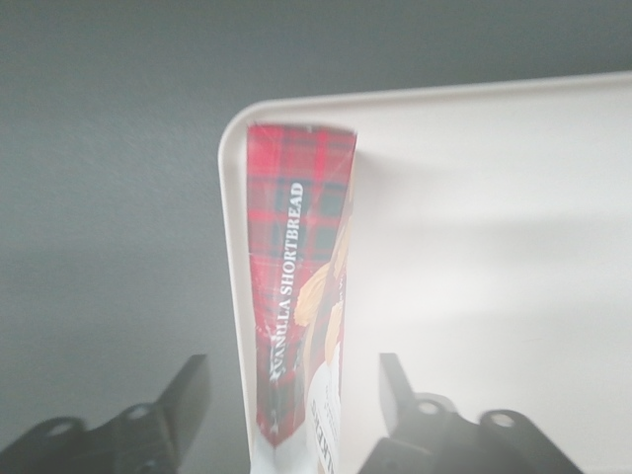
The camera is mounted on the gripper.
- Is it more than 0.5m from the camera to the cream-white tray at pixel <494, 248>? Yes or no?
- no
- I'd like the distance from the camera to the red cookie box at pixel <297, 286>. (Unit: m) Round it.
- The camera sees the red cookie box at pixel <297, 286> at a depth of 0.14m.
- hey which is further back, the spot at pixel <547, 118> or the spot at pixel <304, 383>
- Of the pair the spot at pixel <547, 118> and the spot at pixel <304, 383>, the one farther out is the spot at pixel <547, 118>.
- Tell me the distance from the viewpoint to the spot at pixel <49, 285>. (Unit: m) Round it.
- The distance from the camera to the spot at pixel <49, 285> is 0.26m.
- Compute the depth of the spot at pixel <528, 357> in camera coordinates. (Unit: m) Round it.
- Looking through the camera, the spot at pixel <528, 357> is about 0.25m away.
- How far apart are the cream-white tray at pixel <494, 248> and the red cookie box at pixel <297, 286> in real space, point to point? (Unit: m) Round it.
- The cream-white tray at pixel <494, 248> and the red cookie box at pixel <297, 286> sit about 0.16m from each other.
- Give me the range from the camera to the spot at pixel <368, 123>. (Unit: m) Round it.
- The spot at pixel <368, 123> is at a depth of 0.23m.
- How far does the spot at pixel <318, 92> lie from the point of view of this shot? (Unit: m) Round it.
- The depth at the spot at pixel <318, 92> is 0.23m.
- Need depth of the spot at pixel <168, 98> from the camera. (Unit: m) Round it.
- The estimated depth of the spot at pixel <168, 98> from the camera is 0.24m.
